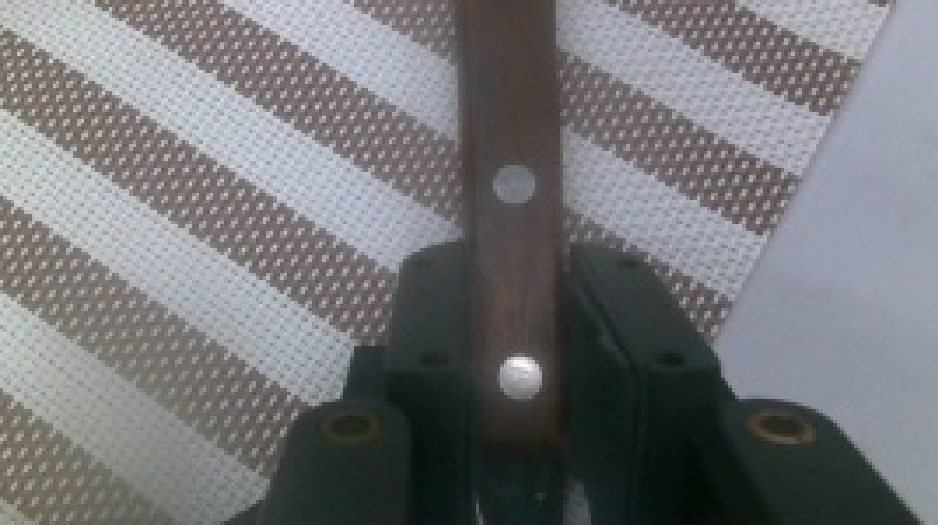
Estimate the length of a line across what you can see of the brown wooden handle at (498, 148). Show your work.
Real size ≈ 1.1 cm
Endpoints: (465, 150), (559, 146)
Apparent size = √((559 - 465)² + (150 - 146)²) = 94 px
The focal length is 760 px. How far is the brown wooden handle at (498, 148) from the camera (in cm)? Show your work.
Distance = focal length × real size / apparent size = 760 × 1.1 / 94 = 8.9 cm
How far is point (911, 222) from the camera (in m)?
0.112
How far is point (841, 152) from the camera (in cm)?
11.5
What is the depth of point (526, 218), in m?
0.089
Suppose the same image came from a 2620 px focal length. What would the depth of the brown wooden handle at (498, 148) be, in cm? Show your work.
Distance = focal length × real size / apparent size = 2620 × 1.1 / 94 = 30.7 cm
